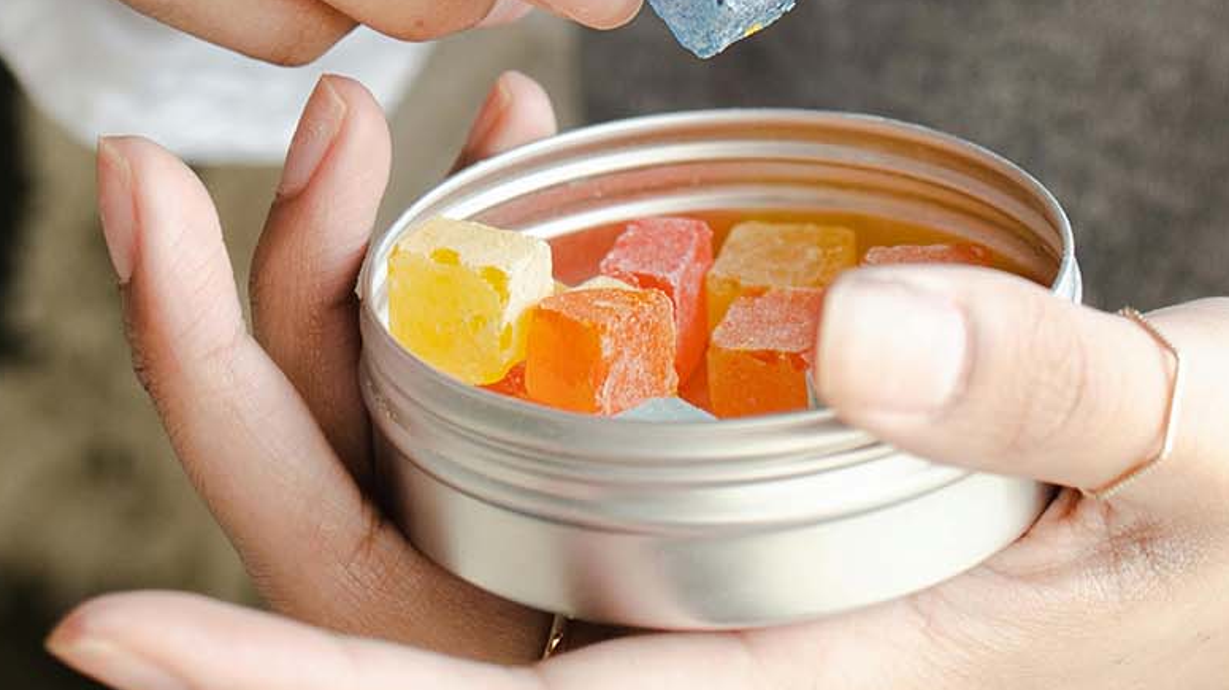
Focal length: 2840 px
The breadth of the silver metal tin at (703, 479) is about three inches.
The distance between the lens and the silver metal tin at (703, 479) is eleven inches.
